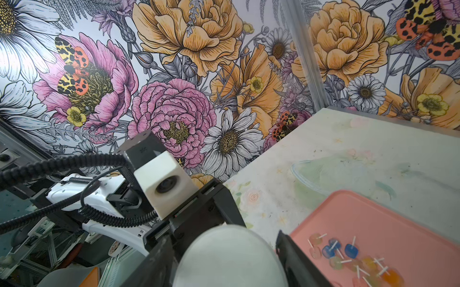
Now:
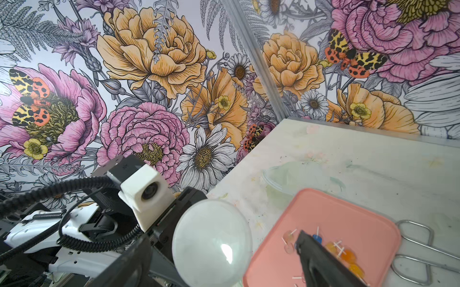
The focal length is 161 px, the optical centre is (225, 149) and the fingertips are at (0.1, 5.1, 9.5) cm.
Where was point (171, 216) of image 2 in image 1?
[190, 211]
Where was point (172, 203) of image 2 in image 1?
[193, 195]
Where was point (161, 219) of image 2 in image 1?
[179, 211]
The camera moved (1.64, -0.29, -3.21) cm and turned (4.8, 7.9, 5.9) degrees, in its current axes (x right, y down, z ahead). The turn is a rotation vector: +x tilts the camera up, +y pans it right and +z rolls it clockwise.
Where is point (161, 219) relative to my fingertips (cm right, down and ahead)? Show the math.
In image 1: (179, 211)
Lens distortion: small, but non-square pixels can throw off triangulation
Depth ~ 19.3 cm
Right of the camera ~ -7.7 cm
Down from the camera ~ 7.8 cm
From the fingertips = (right, down, depth) - fingertips = (-7.7, 7.8, 19.3) - (0.1, 5.1, 9.5) = (-7.8, 2.7, 9.8) cm
Between the fingers? no
